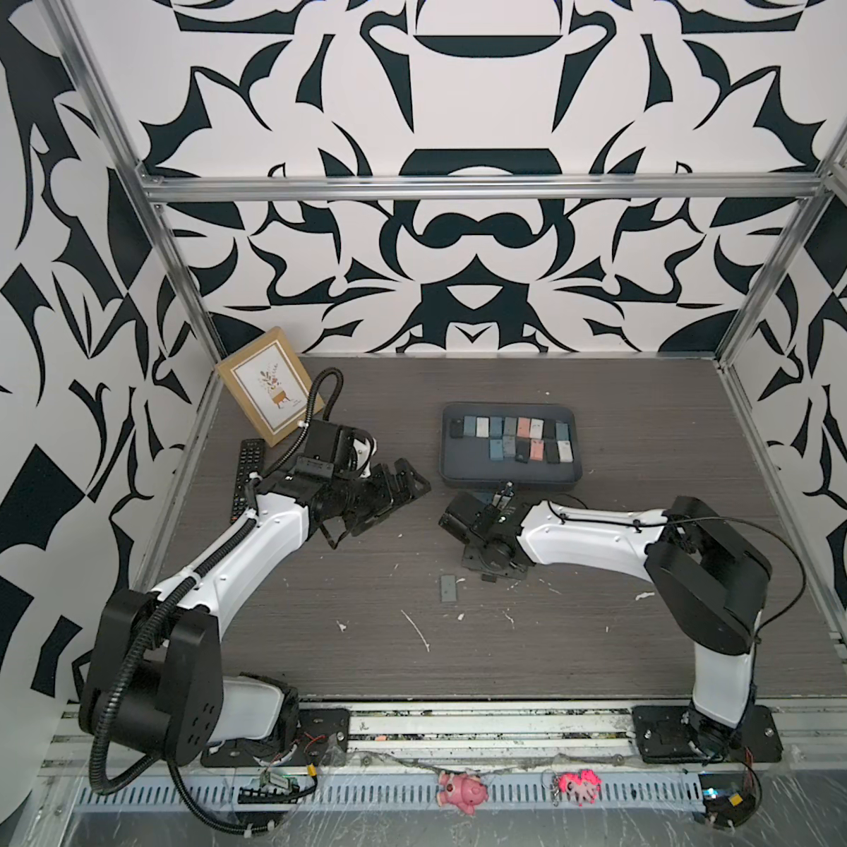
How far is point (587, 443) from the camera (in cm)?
110.0
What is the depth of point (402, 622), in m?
0.859
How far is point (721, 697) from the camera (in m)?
0.611
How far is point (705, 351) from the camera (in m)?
1.281
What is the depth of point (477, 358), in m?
1.242
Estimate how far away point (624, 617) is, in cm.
86.6
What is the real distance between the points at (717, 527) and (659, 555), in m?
0.077
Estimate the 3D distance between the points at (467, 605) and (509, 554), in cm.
26.0
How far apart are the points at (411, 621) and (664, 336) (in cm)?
83.6
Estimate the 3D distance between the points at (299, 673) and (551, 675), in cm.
38.3
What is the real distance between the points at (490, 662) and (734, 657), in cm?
40.9
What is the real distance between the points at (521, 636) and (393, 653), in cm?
20.3
